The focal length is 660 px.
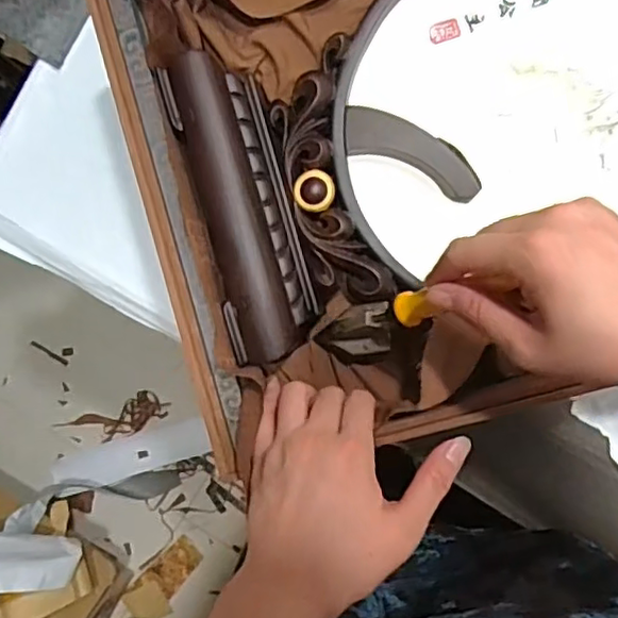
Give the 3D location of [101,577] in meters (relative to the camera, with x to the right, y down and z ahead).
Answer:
(-0.390, 0.504, 1.232)

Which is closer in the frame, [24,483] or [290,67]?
[290,67]

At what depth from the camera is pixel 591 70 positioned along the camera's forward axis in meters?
0.465

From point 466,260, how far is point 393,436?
0.447 ft

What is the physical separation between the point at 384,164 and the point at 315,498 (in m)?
0.254

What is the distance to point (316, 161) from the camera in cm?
46.1

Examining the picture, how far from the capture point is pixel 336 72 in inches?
18.29

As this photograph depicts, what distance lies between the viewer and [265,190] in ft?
1.481

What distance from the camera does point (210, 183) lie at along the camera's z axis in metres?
0.446

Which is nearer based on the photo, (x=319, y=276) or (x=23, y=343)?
(x=319, y=276)

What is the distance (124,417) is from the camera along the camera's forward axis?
4.647 feet

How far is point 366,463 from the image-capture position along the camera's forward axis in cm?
38.1

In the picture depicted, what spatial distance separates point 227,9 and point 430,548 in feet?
1.342

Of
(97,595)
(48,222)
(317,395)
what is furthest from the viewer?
(97,595)

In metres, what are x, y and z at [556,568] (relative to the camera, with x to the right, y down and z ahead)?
(0.156, 0.163, 0.411)

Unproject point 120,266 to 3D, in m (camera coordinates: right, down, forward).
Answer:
(-0.173, -0.039, 0.603)

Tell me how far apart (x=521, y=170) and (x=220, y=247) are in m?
0.227

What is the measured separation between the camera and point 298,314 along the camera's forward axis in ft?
1.492

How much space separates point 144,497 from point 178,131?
1.149m

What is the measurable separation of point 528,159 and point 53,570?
0.994 metres

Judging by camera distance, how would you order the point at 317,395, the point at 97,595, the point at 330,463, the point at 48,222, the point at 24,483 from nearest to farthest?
the point at 330,463 < the point at 317,395 < the point at 48,222 < the point at 97,595 < the point at 24,483

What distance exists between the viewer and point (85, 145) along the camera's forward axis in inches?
23.31
